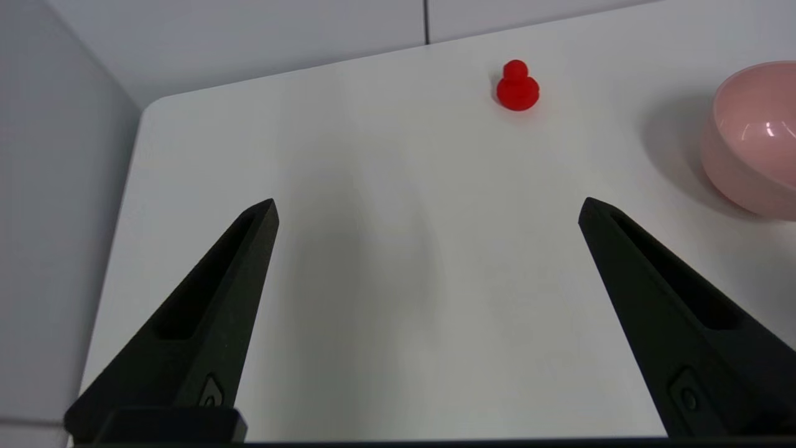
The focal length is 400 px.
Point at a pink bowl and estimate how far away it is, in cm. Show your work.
Location: (750, 129)
Endpoints: (748, 67), (748, 210)
Size in the image = 210 − 67 = 143 px
Real size ≈ 12.7 cm
Distance = focal length × real size ÷ size in the image = 400 × 12.7 ÷ 143 = 35.5 cm
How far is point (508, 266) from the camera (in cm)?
35.8
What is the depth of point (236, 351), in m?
0.088
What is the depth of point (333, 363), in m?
0.330
